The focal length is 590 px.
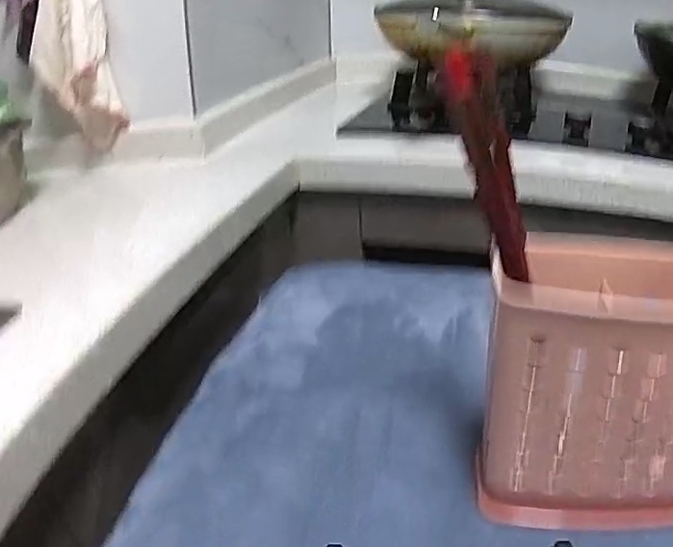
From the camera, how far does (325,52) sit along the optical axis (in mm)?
1241

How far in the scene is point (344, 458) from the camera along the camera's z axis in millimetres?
364

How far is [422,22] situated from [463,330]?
0.55m

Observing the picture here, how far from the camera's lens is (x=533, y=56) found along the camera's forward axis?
0.85 m

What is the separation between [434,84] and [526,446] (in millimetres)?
808

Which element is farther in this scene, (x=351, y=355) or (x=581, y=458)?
(x=351, y=355)

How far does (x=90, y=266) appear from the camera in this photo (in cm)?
52.3

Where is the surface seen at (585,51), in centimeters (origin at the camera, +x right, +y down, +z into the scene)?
(48.6, -48.6, 110.0)

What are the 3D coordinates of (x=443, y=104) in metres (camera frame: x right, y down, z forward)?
(0.160, -0.276, 0.919)

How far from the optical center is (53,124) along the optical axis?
84.0cm

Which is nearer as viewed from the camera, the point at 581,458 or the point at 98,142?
the point at 581,458

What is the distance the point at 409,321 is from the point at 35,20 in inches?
26.75

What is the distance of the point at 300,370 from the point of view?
0.45 metres

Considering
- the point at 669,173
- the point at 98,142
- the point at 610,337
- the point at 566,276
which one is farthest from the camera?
the point at 98,142

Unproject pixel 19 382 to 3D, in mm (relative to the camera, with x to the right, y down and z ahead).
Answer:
(-225, 63, 370)

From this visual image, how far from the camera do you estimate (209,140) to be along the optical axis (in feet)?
2.60

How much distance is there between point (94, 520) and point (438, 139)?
62.5cm

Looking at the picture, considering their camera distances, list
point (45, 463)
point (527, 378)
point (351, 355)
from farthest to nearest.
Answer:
1. point (351, 355)
2. point (45, 463)
3. point (527, 378)

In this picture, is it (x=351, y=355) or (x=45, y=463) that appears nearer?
(x=45, y=463)

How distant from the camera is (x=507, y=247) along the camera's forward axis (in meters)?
0.28

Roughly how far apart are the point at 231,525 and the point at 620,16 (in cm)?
117.2

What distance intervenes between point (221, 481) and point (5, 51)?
0.79m

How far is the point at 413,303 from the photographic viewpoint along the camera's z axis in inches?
20.35
